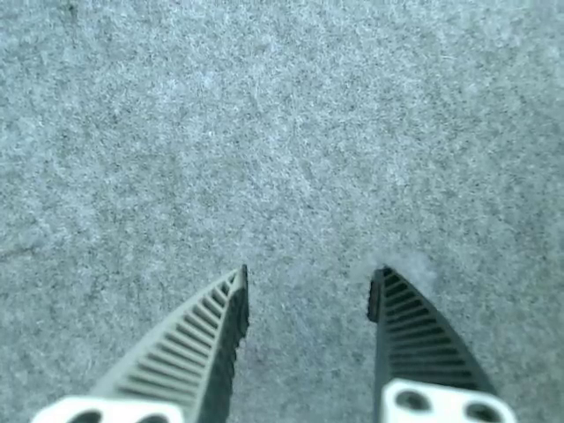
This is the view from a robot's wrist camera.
Is the spot at (65, 288) at less than 110mm from the camera? True or false?
False

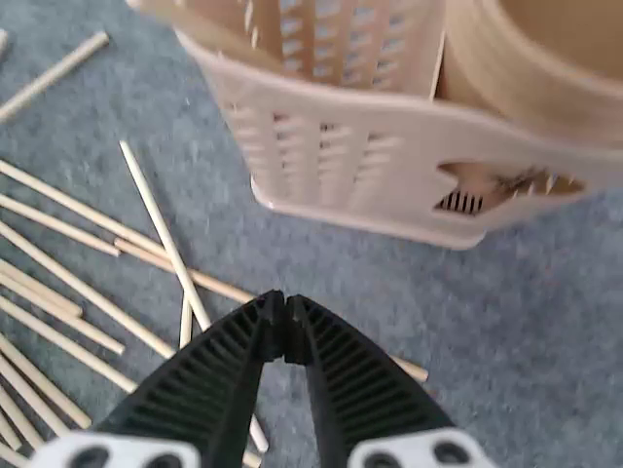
Is the spot at (581, 194) at less than 70mm from the camera? True or false?
False

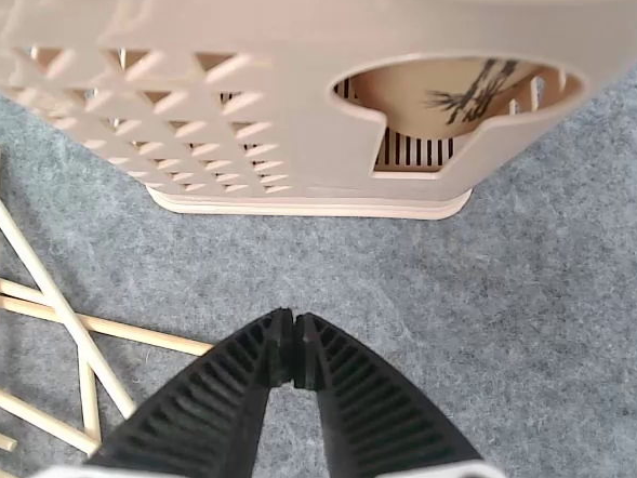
Is the spot at (174, 442) at less than 53mm from the camera? True or false?
False

